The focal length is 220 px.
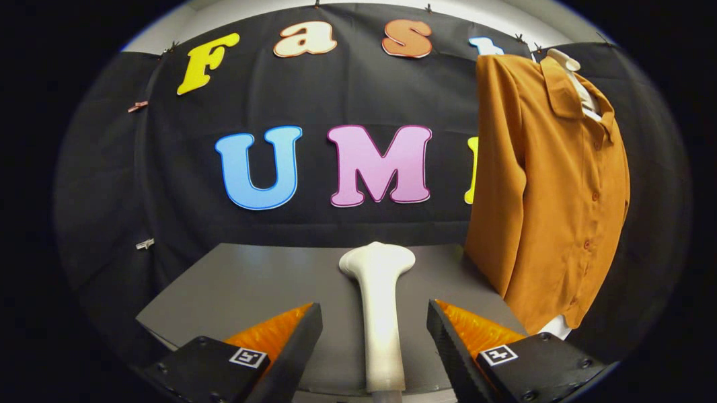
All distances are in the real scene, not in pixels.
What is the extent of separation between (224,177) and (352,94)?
1.885 ft

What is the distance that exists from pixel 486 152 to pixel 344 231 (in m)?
0.647

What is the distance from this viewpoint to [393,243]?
0.854 meters

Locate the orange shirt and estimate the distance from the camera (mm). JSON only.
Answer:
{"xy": [548, 191], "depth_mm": 216}

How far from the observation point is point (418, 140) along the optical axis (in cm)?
77.1

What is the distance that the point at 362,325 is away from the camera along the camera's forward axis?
0.683 feet

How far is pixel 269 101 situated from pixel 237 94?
0.144 metres

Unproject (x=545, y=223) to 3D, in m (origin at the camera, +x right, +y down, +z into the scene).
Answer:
(0.256, 0.031, 0.220)

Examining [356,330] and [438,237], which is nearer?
[356,330]

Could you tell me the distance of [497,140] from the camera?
0.220m

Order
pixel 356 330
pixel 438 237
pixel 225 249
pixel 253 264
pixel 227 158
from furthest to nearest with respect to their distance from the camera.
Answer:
pixel 438 237 → pixel 227 158 → pixel 225 249 → pixel 253 264 → pixel 356 330

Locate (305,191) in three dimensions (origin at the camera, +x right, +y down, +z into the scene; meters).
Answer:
(-0.190, -0.042, 0.766)

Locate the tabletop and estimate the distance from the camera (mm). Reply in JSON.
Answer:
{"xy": [242, 284], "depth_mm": 281}

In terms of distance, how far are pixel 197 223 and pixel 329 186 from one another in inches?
23.00

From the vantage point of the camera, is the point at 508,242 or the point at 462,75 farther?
the point at 462,75

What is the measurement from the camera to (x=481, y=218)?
0.895ft

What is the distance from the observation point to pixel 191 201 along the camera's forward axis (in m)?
0.698

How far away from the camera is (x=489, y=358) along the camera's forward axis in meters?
0.053

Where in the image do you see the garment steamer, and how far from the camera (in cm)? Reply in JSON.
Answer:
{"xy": [381, 312], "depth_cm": 18.9}

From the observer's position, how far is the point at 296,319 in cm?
11.6
